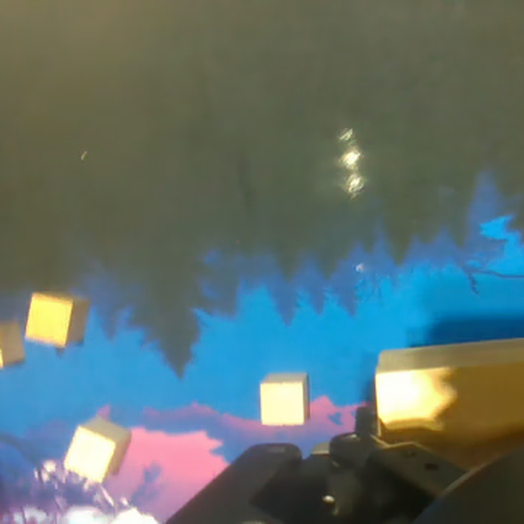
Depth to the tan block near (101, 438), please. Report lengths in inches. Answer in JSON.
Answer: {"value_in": 18.3}
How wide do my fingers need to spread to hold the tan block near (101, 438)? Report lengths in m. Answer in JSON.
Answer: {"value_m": 0.037}
